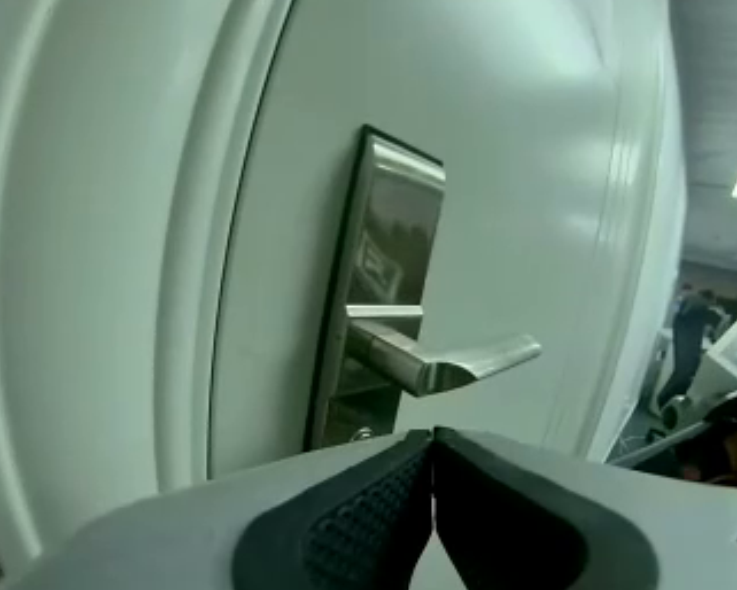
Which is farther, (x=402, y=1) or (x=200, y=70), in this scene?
(x=402, y=1)

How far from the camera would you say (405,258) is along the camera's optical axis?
0.702 feet

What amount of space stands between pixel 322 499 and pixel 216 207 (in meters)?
0.125

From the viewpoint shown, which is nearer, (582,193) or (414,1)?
(414,1)

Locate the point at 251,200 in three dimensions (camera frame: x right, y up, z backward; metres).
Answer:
(-0.056, 0.044, -0.158)

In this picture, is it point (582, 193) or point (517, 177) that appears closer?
point (517, 177)

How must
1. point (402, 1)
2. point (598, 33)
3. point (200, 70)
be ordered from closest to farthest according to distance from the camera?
1. point (200, 70)
2. point (402, 1)
3. point (598, 33)

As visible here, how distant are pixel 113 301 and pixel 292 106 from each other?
0.117 metres

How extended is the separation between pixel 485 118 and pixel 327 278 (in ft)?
0.602

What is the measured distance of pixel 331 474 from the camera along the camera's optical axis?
8.5cm

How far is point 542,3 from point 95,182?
41.0 cm

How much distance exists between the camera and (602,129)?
430mm

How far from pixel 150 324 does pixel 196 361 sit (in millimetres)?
30

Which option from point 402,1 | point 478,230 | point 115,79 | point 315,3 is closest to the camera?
point 115,79

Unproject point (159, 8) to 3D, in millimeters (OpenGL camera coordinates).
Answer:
(-80, 101, -94)

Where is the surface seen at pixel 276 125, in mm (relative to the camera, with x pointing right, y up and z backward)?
(-46, 80, -154)

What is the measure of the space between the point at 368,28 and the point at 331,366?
19.6 centimetres

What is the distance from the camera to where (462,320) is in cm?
29.6

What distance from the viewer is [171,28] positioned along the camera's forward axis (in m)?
0.101

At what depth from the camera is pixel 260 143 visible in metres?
0.152

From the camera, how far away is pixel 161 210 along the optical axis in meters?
0.128

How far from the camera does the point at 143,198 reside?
120mm

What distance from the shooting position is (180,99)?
11.7 centimetres
